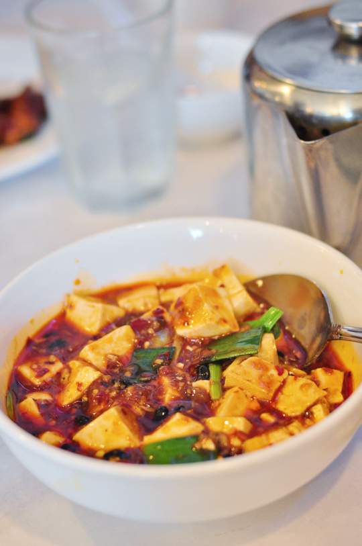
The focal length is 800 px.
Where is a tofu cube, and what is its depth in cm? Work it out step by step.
Location: (110, 431)
Endpoints: (74, 440), (137, 424)
Size in pixels = sqrt((137 - 74)^2 + (440 - 424)^2) = 65 px
Actual size ≈ 2.8 cm
Distance = focal length * actual size / size in pixels = 800 * 2.8 / 65 = 34.5 cm
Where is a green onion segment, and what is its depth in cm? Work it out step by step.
Location: (176, 451)
Endpoints: (142, 451), (214, 451)
Size in pixels = 214 - 142 = 72 px
Actual size ≈ 3.0 cm
Distance = focal length * actual size / size in pixels = 800 * 3.0 / 72 = 33.3 cm
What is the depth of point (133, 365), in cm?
39.3
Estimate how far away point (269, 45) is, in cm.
43.8
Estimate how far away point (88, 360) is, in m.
0.393
